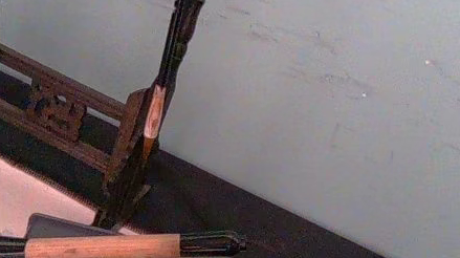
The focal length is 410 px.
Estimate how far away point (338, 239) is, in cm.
45.2
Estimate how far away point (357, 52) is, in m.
0.400
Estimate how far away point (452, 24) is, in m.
0.370
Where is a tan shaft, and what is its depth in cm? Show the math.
Location: (63, 250)
Edge pixels: (24, 251), (179, 246)
Apparent size = sqrt((179 - 24)^2 + (251 - 246)^2) = 155 px
True size ≈ 8.5 cm
Distance = focal length * true size / apparent size = 410 * 8.5 / 155 = 22.5 cm
